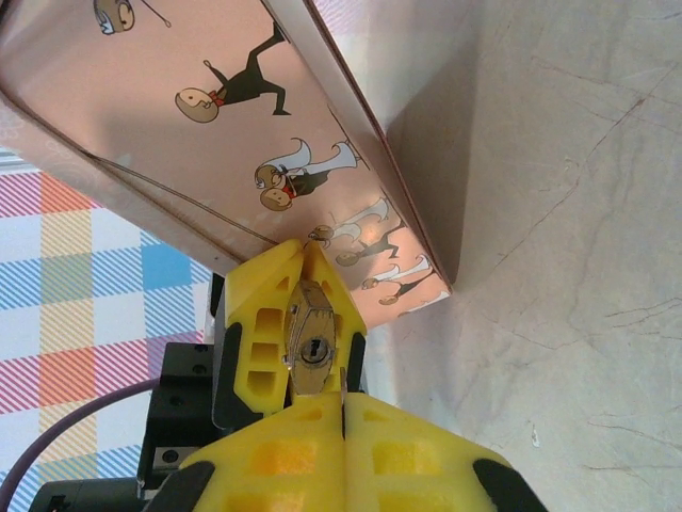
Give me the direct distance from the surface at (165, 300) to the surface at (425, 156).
Straight line: 63 cm.

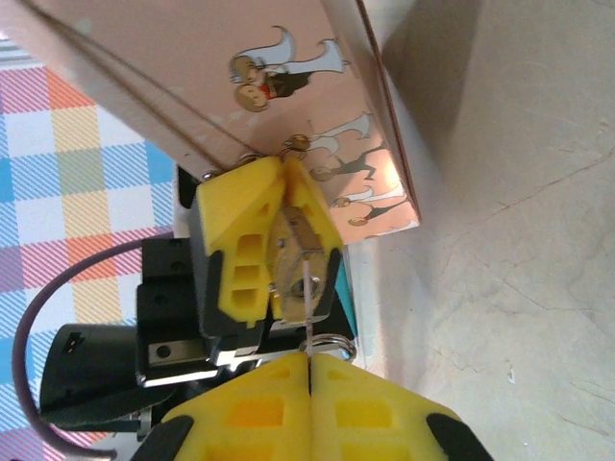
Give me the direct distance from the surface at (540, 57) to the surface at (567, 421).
Straight line: 16 cm.

